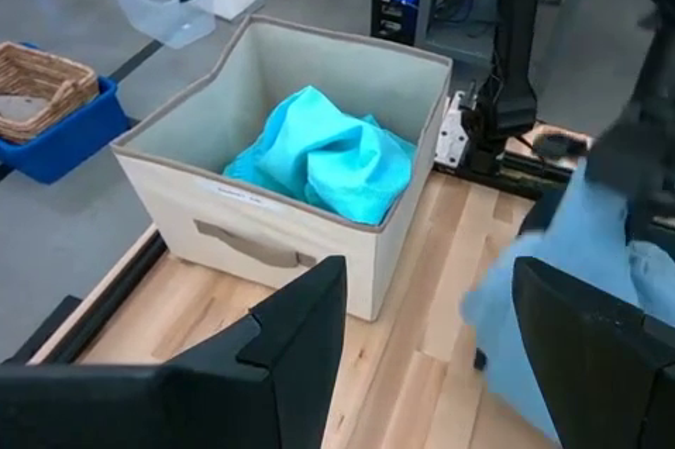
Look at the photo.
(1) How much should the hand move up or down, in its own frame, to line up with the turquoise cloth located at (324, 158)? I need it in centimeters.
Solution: Down by 5.8 centimeters.
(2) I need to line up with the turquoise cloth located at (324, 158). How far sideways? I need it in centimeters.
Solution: Left by 7.5 centimeters.
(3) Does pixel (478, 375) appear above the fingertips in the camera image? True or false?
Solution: False.
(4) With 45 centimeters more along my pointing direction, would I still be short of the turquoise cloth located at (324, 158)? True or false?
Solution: False.
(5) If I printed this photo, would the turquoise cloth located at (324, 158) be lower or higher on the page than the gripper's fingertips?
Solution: Higher.
